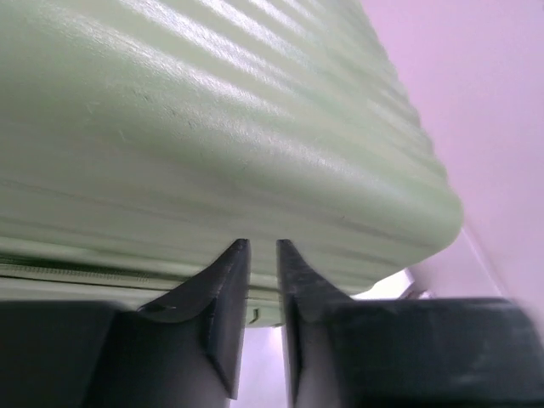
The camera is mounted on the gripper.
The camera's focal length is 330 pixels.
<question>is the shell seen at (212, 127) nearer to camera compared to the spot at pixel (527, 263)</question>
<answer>Yes</answer>
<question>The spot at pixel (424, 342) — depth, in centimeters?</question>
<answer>Approximately 3.1 cm</answer>
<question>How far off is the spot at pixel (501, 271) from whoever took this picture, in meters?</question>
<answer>Approximately 0.631 m</answer>
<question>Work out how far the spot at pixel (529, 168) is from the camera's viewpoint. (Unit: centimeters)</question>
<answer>Approximately 58.2 cm</answer>
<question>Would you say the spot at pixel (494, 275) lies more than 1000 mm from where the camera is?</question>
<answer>No</answer>
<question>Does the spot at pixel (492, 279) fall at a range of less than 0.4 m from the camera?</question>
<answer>No</answer>
